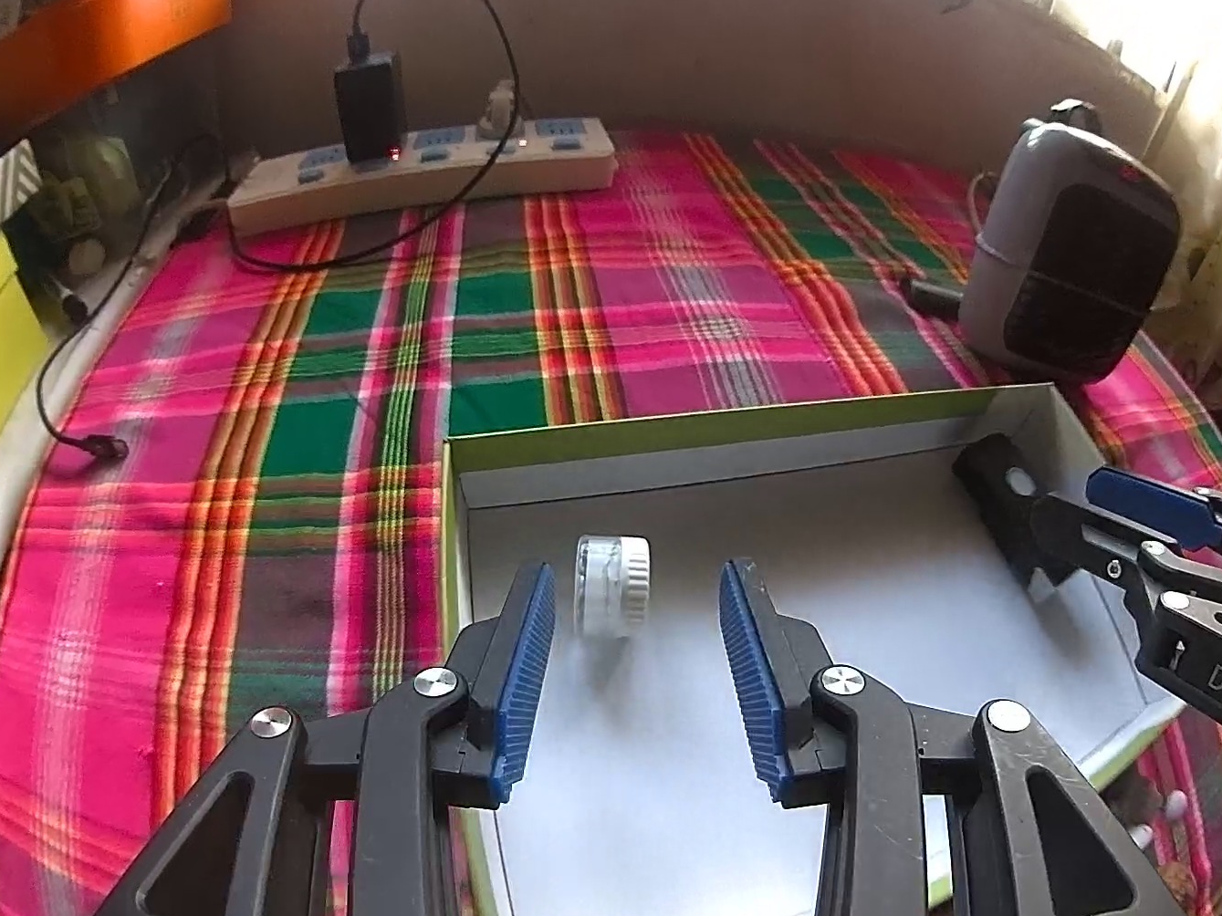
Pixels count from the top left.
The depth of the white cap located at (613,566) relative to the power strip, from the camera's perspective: closer.
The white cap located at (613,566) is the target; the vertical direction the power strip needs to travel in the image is down.
